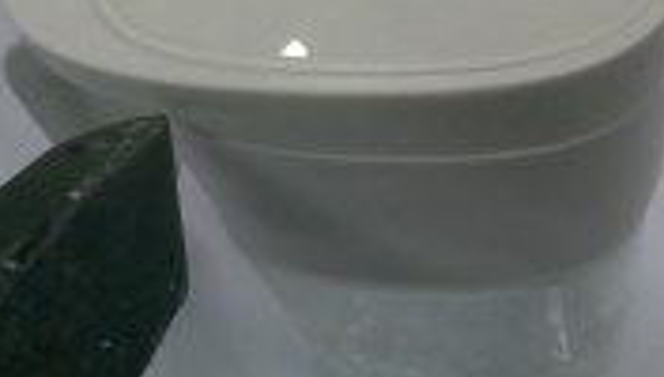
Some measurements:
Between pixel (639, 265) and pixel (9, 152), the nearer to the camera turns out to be pixel (639, 265).
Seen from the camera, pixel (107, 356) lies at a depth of 8.2 centimeters.
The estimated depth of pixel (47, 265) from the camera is 7.3 centimeters.
